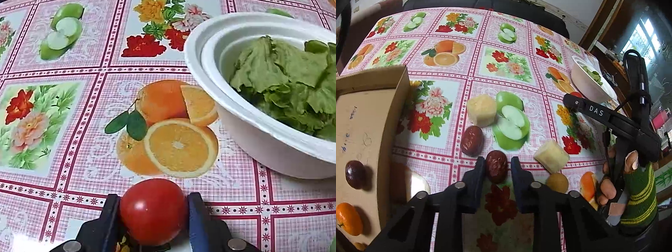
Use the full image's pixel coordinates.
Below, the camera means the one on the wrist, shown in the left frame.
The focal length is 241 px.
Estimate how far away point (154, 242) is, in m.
0.104
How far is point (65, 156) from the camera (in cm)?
15.7
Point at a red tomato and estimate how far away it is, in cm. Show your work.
Position in the image: (152, 210)
Endpoints: (125, 226), (185, 197)
Size in the image = sqrt((185 - 125)**2 + (226 - 197)**2) = 67 px
Actual size ~ 3.1 cm
Distance from the camera = focal length * actual size / size in the image = 241 * 3.1 / 67 = 11.2 cm
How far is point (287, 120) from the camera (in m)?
0.121
